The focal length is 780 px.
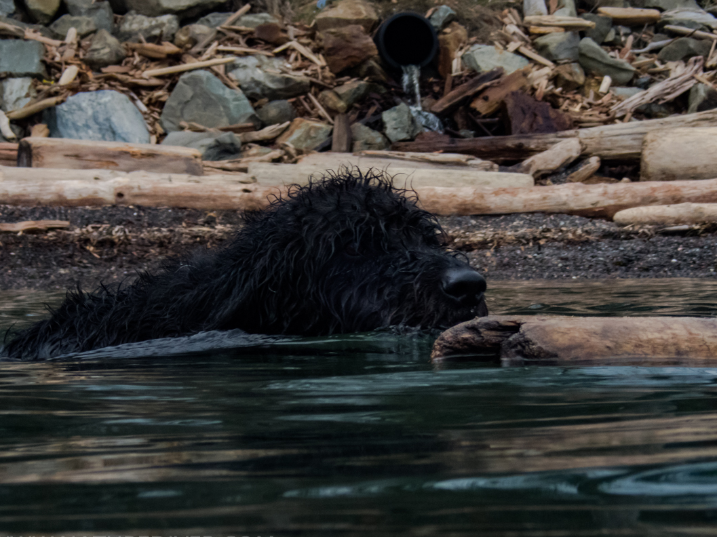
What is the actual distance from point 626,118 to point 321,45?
29.0 ft

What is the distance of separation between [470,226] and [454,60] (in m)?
10.6

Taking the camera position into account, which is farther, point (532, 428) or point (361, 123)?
point (361, 123)

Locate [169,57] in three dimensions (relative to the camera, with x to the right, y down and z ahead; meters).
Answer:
(-5.26, -5.89, 21.75)

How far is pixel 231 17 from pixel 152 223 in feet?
39.7

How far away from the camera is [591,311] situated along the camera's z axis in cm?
607

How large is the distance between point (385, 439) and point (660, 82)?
2175 cm

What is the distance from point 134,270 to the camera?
1061 centimetres

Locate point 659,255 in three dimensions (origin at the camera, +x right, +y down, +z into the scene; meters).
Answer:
(3.97, -0.17, 10.20)

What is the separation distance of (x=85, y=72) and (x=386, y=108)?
8023 mm

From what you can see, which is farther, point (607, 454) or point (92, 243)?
point (92, 243)

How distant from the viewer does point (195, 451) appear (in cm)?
188

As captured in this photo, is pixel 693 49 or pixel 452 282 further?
pixel 693 49

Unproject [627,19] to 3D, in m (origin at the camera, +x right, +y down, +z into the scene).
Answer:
(8.23, -7.64, 23.73)

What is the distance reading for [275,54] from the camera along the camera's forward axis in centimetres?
2236

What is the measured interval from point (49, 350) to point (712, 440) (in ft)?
12.8

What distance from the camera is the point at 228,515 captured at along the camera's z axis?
1.35 meters

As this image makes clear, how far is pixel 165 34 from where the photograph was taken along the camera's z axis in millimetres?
22191

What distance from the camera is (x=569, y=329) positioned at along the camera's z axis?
10.4 feet

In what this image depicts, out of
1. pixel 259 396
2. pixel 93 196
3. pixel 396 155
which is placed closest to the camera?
pixel 259 396

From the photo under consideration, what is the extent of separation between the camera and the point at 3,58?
20565mm

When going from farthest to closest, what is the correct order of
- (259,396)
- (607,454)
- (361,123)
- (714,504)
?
(361,123) → (259,396) → (607,454) → (714,504)

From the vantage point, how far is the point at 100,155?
1566 centimetres
